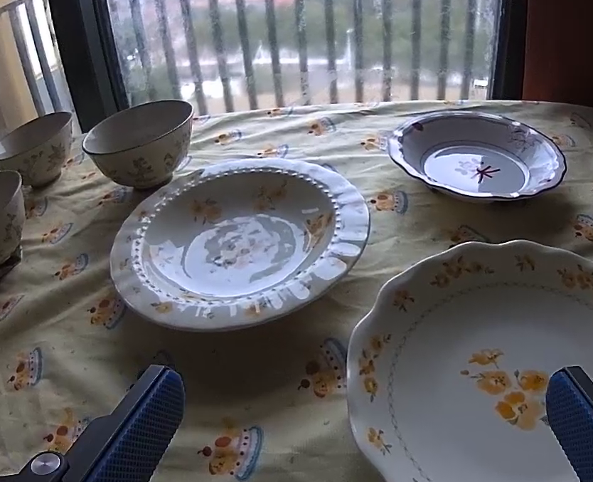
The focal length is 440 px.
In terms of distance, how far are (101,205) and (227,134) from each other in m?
0.187

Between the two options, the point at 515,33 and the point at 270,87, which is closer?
the point at 515,33

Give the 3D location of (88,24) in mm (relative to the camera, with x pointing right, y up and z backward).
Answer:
(-386, 379, -653)

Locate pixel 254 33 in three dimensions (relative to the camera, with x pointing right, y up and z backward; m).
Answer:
(-0.086, 0.368, -0.724)

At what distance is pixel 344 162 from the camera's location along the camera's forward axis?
0.458 m

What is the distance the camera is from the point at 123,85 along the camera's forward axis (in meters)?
0.780

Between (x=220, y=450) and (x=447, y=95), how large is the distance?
706 millimetres

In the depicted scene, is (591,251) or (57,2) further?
(57,2)

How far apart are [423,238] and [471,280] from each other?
0.253ft

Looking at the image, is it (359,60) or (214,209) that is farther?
(359,60)

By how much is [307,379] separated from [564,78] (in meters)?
0.570

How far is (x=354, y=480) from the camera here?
20.6 centimetres

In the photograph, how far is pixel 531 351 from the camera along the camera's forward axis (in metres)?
0.246

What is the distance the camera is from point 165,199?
38.3cm

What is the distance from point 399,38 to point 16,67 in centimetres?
249.5

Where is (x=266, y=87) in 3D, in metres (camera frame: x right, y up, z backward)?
(-0.061, 0.286, -0.787)

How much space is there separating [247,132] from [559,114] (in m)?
0.427

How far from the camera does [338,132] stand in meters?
0.519

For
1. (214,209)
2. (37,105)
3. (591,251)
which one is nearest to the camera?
(591,251)

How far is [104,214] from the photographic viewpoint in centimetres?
43.4

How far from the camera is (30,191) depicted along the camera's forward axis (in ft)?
1.688

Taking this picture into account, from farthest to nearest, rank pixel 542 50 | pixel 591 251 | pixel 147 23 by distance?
1. pixel 147 23
2. pixel 542 50
3. pixel 591 251

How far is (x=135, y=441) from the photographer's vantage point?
8.5cm
